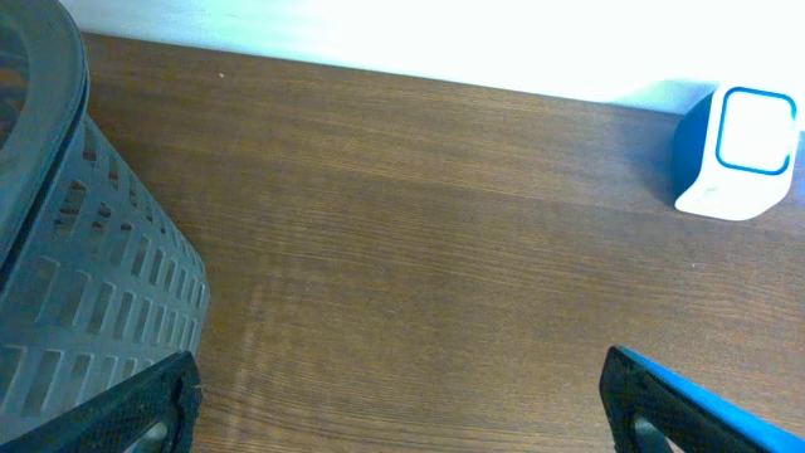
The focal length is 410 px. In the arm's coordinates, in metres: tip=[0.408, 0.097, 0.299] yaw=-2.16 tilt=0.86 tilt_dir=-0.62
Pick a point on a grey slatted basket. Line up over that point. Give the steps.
Grey slatted basket: pixel (105, 287)
Going straight down, the gripper lands at: (390, 394)
Error right in the image ≈ -0.159 m
Error up in the image ≈ 0.049 m
Image right, in the arm's axes = (cos(yaw), sin(yaw)) = (cos(-2.16), sin(-2.16)) = (-0.556, -0.831)
Image up, in the arm's axes = (-sin(yaw), cos(yaw)) = (0.831, -0.556)
Move = error right · image right + error up · image up = -0.159 · (-0.556, -0.831) + 0.049 · (0.831, -0.556) = (0.129, 0.105) m
Target = tip + move = (0.408, 0.097) + (0.129, 0.105) = (0.537, 0.202) m
Distance to move = √(0.129² + 0.105²) = 0.166 m
Lined up to begin with (within 0.02 m)? 0.166 ≥ 0.02, so no
